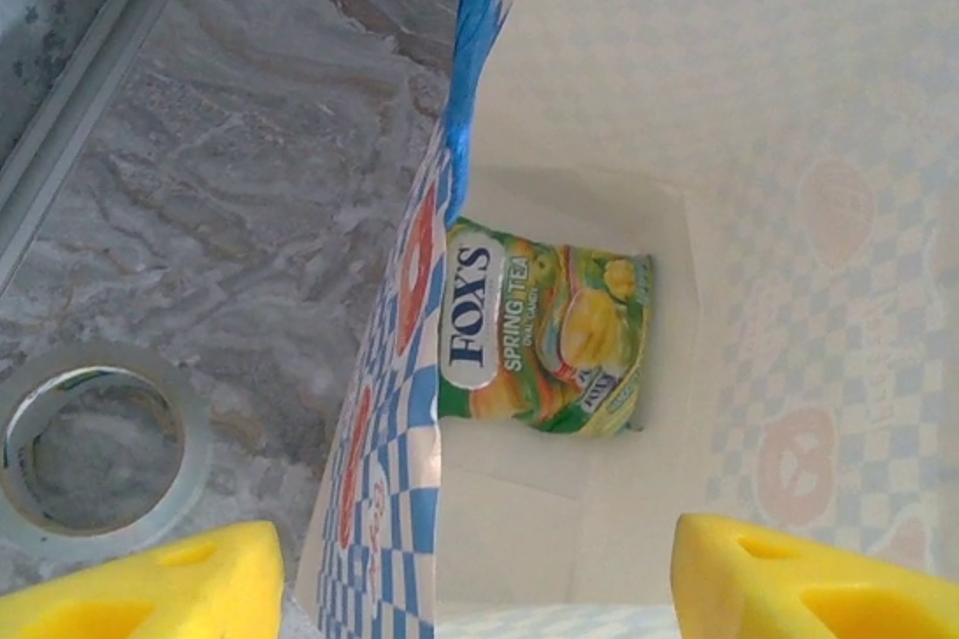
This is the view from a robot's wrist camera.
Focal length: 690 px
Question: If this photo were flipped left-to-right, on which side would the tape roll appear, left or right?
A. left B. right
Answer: B.

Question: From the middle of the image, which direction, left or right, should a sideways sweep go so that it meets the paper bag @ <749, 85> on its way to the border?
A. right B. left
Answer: A.

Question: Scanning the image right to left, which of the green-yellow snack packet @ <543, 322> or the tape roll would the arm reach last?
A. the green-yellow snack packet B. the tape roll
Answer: B.

